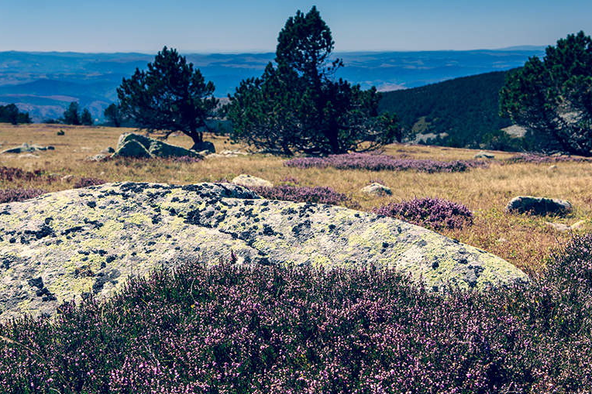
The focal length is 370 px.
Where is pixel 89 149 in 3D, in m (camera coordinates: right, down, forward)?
(-18.72, -4.29, 34.69)

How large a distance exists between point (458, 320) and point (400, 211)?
5616mm

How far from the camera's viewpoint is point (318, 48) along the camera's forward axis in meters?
24.5

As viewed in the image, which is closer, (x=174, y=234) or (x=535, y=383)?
(x=535, y=383)

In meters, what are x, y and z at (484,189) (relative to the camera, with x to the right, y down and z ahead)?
(6.15, -0.25, 12.03)

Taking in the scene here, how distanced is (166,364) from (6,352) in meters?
1.33

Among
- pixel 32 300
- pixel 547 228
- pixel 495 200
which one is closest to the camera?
pixel 32 300

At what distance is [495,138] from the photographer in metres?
72.8

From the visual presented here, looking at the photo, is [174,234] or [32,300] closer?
[32,300]

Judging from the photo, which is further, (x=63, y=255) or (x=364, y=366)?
(x=63, y=255)

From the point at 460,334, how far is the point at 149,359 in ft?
7.87

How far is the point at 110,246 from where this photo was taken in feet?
15.9

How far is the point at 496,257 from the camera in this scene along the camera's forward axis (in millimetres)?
4418

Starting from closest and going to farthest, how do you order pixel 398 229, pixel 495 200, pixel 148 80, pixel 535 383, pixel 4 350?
pixel 535 383, pixel 4 350, pixel 398 229, pixel 495 200, pixel 148 80

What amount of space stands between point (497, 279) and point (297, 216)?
2.77 metres

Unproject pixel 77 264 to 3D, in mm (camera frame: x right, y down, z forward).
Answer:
(-2568, 792, 4477)

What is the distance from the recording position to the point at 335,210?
18.7 ft

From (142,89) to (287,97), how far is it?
14.4 m

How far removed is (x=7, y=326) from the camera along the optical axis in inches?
141

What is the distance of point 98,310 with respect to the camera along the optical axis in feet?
11.9

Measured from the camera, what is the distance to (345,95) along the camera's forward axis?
2509 cm

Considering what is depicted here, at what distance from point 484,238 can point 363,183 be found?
6767 millimetres

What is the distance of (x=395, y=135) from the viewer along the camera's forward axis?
2483cm
